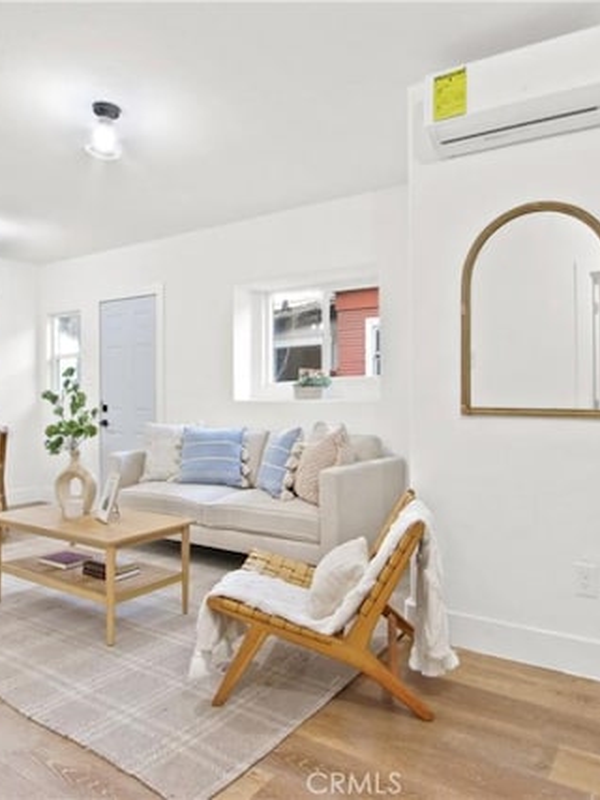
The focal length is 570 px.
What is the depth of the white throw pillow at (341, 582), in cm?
199.1
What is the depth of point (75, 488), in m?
2.89
